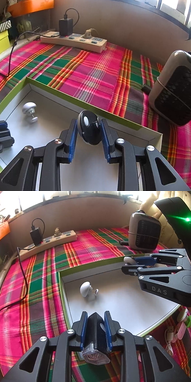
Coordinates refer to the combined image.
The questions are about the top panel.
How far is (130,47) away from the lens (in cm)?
39.8

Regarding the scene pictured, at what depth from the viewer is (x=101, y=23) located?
1.226ft

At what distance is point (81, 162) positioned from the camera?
0.113 metres

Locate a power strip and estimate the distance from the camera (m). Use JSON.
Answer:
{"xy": [75, 40], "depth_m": 0.294}

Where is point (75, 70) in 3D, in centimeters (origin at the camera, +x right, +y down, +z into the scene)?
(-4.7, -5.9, 22.7)

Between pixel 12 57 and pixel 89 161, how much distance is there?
386 mm

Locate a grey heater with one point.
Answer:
[182, 87]

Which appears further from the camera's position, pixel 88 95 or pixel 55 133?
pixel 88 95

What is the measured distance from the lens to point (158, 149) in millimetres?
104

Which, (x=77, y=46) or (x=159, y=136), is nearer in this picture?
(x=159, y=136)

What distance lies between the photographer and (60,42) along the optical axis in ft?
1.008

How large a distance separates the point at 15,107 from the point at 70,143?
0.142 m

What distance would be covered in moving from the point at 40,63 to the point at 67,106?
0.166 meters

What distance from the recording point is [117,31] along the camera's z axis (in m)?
0.376

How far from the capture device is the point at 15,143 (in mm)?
106

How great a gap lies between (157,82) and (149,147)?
130mm

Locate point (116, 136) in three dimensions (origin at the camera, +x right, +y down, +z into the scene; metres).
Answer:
(0.020, 0.038, 0.088)

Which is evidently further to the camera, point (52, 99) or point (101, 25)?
point (101, 25)

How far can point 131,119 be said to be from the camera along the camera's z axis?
169mm
